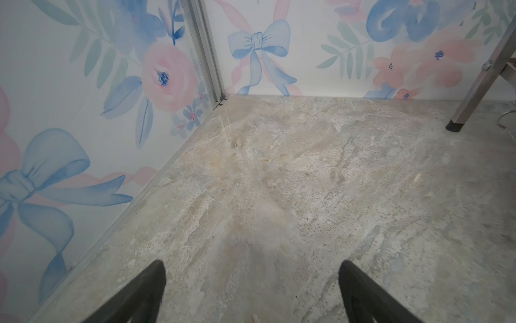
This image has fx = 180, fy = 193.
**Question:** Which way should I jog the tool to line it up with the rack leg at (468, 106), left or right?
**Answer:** right

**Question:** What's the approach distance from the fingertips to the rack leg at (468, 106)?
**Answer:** 18.4 centimetres

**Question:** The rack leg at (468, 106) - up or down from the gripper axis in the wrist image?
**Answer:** up

